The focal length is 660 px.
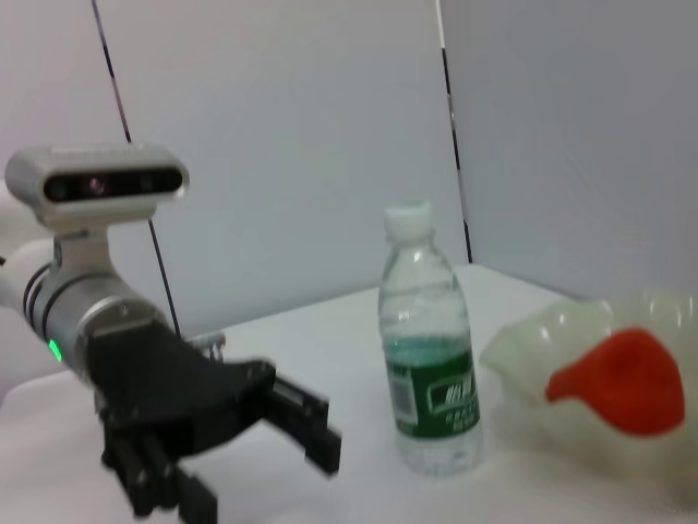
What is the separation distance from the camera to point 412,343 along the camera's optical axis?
16.80 inches

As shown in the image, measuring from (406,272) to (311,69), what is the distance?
0.465m

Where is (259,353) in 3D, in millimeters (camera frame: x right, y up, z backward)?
(-106, -97, -718)

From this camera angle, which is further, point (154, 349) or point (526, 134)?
point (526, 134)

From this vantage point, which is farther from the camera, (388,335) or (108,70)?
(108,70)

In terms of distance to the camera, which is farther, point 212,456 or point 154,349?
point 212,456

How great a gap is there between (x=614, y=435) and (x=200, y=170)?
0.583 meters

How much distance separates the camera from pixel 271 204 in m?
0.835

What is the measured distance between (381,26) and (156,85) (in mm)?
283

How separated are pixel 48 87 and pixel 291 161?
0.927 ft

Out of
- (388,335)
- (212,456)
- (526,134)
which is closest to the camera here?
(388,335)

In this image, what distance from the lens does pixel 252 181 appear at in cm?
82.3

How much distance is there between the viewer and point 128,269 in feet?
2.638

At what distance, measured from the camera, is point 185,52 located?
771mm

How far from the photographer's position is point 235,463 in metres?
0.505

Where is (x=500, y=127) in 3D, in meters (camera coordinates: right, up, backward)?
(0.170, 0.161, -0.785)

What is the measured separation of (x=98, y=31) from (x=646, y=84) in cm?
57.2

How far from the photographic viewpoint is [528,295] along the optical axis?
29.92 inches

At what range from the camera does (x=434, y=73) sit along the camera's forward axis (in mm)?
857

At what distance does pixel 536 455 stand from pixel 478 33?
20.26 inches

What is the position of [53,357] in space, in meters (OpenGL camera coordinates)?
(-0.356, -0.111, -0.784)

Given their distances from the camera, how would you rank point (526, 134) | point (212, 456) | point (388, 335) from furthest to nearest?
point (526, 134) > point (212, 456) > point (388, 335)

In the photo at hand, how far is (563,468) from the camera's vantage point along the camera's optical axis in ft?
1.424
